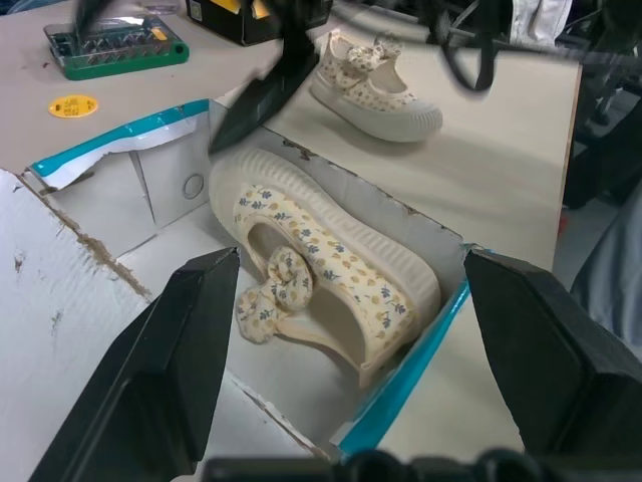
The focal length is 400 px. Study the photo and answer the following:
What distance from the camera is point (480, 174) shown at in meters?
0.404

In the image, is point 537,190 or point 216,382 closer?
point 216,382

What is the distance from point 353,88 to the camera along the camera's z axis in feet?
1.393

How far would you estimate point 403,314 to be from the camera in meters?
0.213

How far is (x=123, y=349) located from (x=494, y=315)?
0.246ft

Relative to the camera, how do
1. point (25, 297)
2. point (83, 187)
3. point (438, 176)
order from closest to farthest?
1. point (25, 297)
2. point (83, 187)
3. point (438, 176)

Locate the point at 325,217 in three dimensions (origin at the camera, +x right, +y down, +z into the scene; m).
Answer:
(0.004, -0.015, 0.236)

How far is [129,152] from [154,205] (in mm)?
47

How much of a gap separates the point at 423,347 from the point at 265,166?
0.473 ft

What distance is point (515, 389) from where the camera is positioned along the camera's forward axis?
77 millimetres

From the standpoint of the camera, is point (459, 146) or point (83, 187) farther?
point (459, 146)

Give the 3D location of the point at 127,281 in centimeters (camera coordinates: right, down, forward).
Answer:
(-7.8, 1.6, 16.1)

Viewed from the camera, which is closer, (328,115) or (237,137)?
(237,137)

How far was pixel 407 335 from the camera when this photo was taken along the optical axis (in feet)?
0.707

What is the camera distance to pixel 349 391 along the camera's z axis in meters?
0.234

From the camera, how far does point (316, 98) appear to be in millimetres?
469

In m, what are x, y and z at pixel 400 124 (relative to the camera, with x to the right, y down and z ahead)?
(0.084, -0.122, 0.403)

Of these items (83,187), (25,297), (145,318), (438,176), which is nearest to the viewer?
(145,318)

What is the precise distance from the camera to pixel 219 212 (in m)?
0.266

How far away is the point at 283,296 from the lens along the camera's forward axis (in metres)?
0.238

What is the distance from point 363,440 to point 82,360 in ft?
0.376

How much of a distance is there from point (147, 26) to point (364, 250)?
45.9cm

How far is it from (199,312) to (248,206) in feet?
0.594
